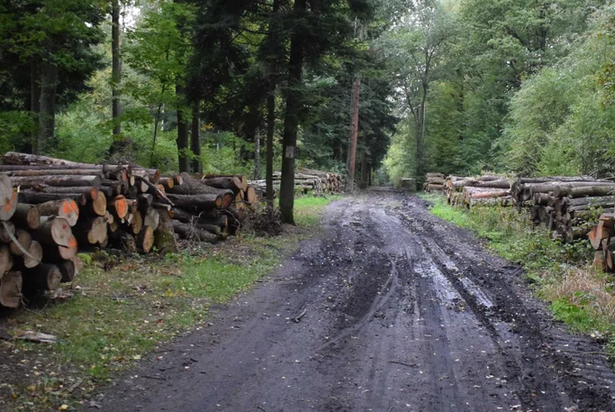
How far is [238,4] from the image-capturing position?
16.2m

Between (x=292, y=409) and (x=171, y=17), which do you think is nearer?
(x=292, y=409)

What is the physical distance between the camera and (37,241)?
7.10m

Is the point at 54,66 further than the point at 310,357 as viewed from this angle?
Yes

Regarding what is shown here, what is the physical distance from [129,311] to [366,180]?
147 ft

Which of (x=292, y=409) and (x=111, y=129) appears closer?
(x=292, y=409)

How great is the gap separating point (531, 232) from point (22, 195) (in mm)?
10522

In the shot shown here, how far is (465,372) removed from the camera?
18.5 feet

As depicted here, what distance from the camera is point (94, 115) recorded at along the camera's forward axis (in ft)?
131

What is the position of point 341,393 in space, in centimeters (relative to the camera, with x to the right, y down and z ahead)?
(31, 168, 518)

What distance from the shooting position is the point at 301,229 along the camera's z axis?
53.3 feet

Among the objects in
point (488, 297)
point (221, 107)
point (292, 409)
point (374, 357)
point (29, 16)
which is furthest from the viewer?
point (221, 107)

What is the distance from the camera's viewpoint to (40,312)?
6.92 metres

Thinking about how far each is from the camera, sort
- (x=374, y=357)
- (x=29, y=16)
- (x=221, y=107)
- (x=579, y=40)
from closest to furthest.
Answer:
1. (x=374, y=357)
2. (x=29, y=16)
3. (x=221, y=107)
4. (x=579, y=40)

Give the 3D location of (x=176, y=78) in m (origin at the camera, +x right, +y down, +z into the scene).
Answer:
(-3.66, -3.61, 16.86)

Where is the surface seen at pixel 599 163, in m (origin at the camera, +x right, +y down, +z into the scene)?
(9.58, -1.39, 18.04)

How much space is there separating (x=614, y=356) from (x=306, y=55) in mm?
12129

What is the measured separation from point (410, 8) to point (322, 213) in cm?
2278

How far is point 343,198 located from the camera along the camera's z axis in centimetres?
3200

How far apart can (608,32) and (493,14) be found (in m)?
27.6

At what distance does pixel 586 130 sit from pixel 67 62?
16.1m

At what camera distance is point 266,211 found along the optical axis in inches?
584

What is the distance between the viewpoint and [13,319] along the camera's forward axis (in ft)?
21.6
